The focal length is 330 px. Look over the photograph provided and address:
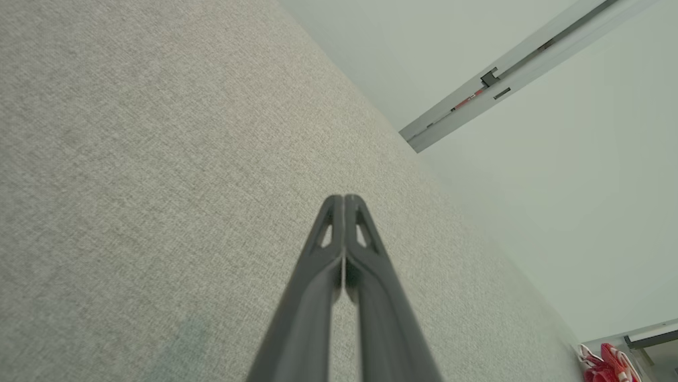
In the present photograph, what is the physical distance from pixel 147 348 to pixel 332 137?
0.217m

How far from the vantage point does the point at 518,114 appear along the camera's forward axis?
0.704 meters

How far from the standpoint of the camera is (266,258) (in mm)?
189

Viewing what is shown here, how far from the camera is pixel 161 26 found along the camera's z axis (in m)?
0.219

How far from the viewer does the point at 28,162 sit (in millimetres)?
130

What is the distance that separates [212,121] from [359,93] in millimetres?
242

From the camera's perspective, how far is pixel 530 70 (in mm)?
644

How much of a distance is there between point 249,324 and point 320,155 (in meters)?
0.149

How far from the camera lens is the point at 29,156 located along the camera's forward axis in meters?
0.131

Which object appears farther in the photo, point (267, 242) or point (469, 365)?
point (469, 365)

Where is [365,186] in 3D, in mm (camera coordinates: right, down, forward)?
(25, -4, 299)

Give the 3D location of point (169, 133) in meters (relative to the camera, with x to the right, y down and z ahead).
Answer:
(-0.096, -0.033, 0.182)

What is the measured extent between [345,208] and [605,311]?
130.3 centimetres

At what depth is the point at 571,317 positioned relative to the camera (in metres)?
1.057

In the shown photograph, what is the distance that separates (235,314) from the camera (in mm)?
163

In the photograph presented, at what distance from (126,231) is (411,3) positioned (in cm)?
63.8

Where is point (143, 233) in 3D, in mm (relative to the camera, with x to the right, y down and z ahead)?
(-92, 20, 150)

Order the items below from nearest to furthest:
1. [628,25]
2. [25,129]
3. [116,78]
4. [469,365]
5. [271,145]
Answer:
1. [25,129]
2. [116,78]
3. [271,145]
4. [469,365]
5. [628,25]

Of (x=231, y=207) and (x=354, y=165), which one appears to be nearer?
(x=231, y=207)

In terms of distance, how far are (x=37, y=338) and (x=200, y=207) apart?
8.5 cm

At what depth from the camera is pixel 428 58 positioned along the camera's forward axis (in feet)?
2.177

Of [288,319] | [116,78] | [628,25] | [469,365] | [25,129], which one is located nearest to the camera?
[288,319]

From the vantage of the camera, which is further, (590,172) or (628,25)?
(590,172)
